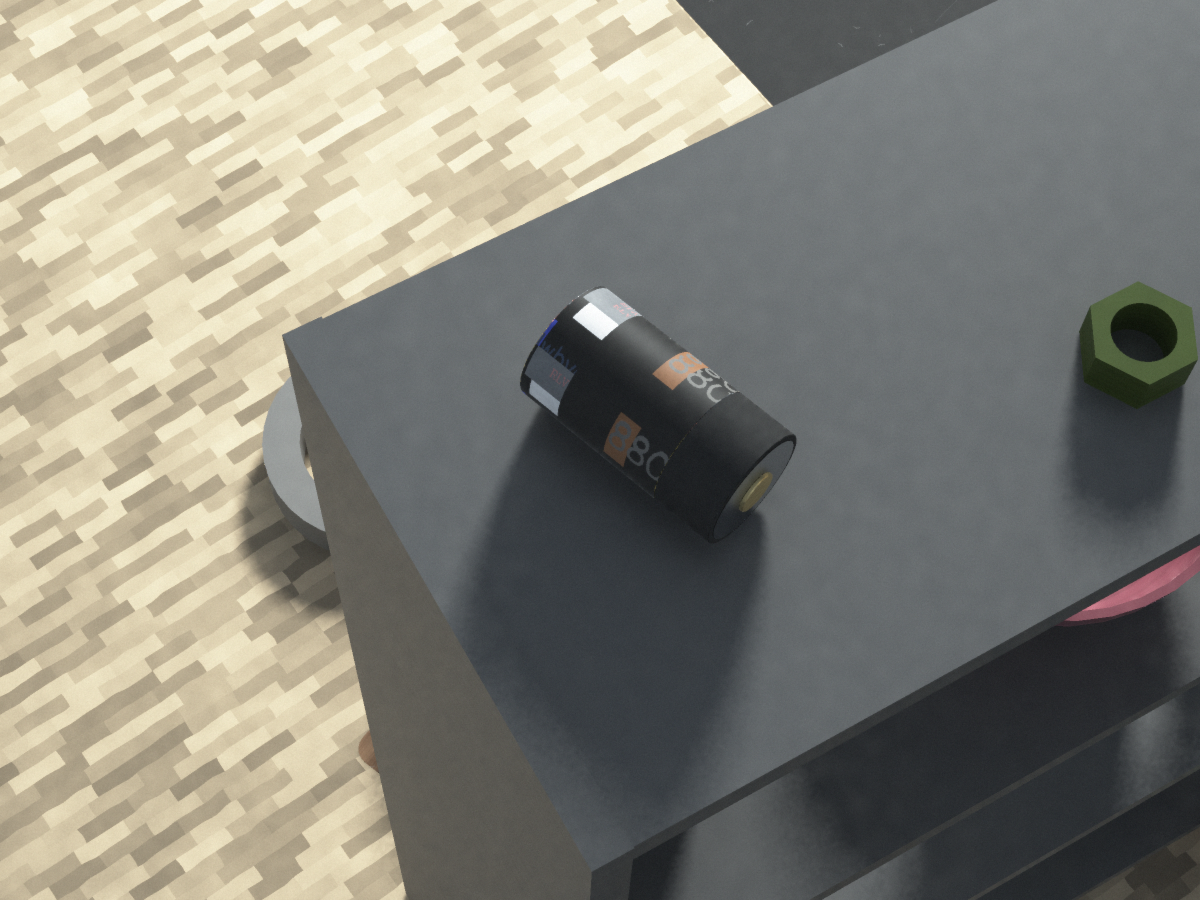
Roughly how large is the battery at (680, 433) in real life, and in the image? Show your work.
Physical size ≈ 6.6 cm
Edge pixels: (546, 328), (763, 498)
Size in the image = √((763 - 546)² + (498 - 328)²) = 276 px
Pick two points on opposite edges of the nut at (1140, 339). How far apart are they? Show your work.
Physical size ≈ 2.9 cm
Edge pixels: (1112, 396), (1163, 294)
Size in the image = √((1163 - 1112)² + (396 - 294)²) = 114 px
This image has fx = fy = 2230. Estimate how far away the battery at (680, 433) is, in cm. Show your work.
Depth = focal length · physical size / size in the image = 2230 · 6.6 / 276 = 53.3 cm
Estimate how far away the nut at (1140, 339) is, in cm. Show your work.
Depth = focal length · physical size / size in the image = 2230 · 2.9 / 114 = 56.7 cm
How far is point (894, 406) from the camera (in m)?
0.563
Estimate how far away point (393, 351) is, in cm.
56.7
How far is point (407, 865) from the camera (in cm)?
97.3
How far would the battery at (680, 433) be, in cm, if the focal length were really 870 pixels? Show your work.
Depth = focal length · physical size / size in the image = 870 · 6.6 / 276 = 20.8 cm
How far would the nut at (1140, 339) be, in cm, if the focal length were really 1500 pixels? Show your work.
Depth = focal length · physical size / size in the image = 1500 · 2.9 / 114 = 38.2 cm
